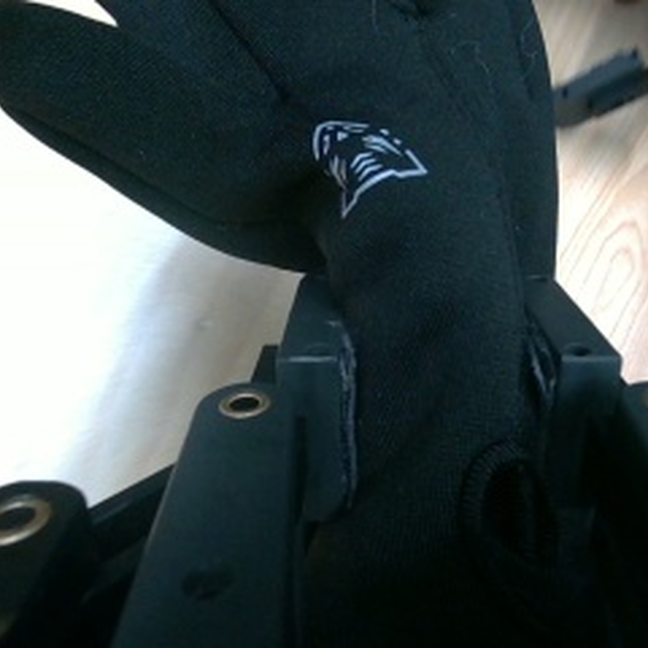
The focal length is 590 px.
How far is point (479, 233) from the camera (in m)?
0.093
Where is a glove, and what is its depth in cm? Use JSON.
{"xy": [325, 128], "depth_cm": 10.4}
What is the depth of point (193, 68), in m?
0.109
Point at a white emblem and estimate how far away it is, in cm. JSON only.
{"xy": [365, 155], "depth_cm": 10.0}
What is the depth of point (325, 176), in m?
0.105
